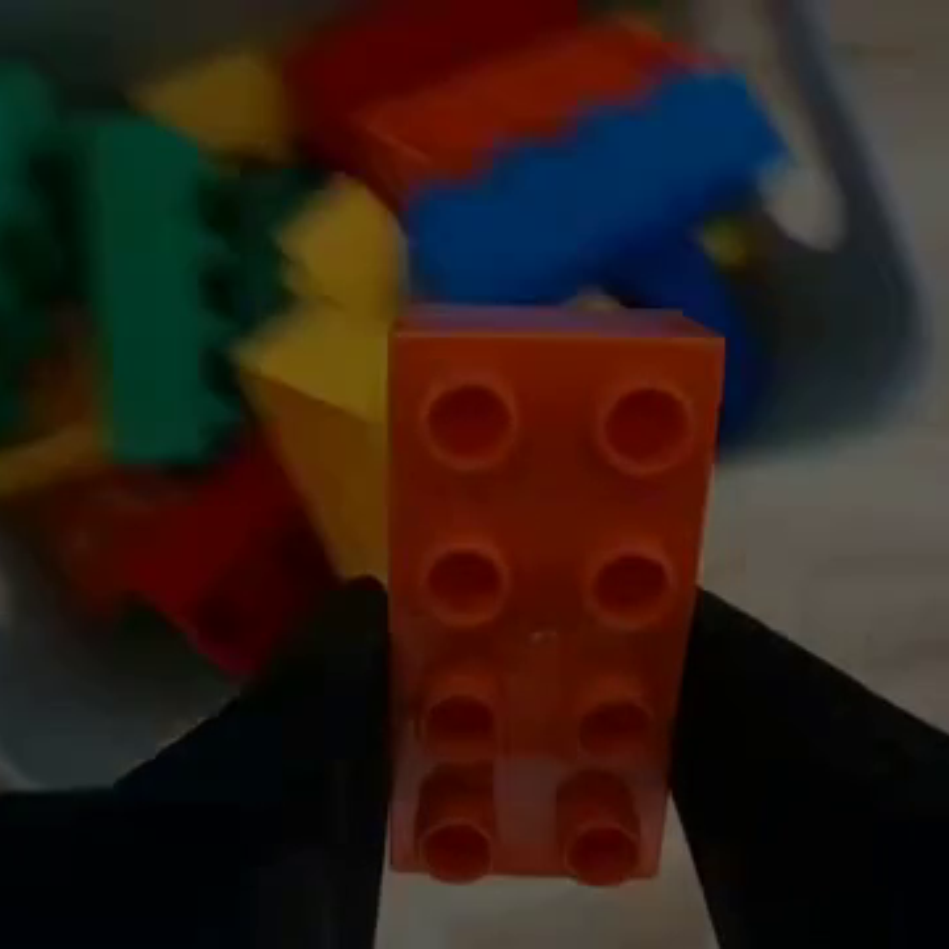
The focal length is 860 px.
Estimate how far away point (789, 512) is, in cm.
25.3
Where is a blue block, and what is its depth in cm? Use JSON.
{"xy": [583, 196], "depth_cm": 13.3}
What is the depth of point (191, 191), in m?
0.162
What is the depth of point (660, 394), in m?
0.080
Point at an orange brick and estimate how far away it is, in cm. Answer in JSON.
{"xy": [552, 404], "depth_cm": 7.9}
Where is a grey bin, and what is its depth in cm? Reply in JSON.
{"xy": [77, 699], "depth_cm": 16.2}
